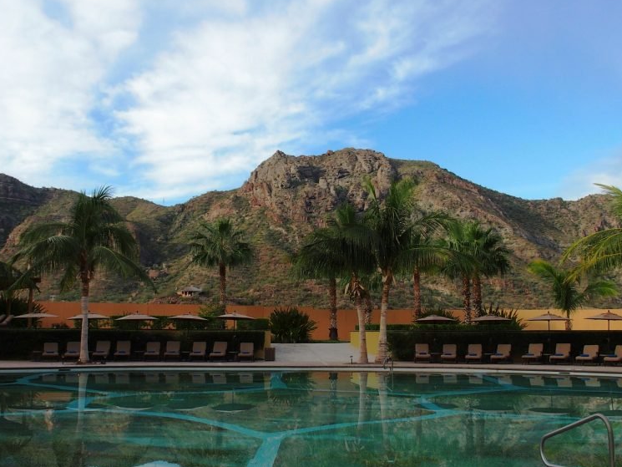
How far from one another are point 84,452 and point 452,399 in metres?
9.00

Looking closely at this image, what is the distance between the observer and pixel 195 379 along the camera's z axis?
65.6ft

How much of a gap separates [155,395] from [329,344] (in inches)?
761

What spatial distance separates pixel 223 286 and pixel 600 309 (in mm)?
26862

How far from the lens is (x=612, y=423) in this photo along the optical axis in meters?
11.6

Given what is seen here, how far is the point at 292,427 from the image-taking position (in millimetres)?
11301

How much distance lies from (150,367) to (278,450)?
14.9 metres

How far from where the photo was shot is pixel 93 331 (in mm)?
26455

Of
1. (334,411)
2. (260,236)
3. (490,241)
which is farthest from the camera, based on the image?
(260,236)

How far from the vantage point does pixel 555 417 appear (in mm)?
12453

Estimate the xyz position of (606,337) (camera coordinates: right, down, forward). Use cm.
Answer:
(1156, 408, 2489)

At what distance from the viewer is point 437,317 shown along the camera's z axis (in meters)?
28.5

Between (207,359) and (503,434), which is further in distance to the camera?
(207,359)

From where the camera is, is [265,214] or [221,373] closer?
[221,373]

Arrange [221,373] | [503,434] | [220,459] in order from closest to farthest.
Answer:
[220,459] → [503,434] → [221,373]

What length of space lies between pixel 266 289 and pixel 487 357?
31.9 meters

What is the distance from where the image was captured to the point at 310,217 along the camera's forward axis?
7123 cm

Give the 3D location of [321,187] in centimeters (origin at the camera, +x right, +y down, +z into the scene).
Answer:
(122, -558, 7729)

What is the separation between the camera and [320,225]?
69740 millimetres

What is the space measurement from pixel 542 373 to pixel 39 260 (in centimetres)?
1839

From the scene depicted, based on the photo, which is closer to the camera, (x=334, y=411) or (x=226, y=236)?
(x=334, y=411)

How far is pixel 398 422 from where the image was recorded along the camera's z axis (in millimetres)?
11825

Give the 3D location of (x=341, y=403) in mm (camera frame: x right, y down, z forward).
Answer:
(695, 3810, 14358)
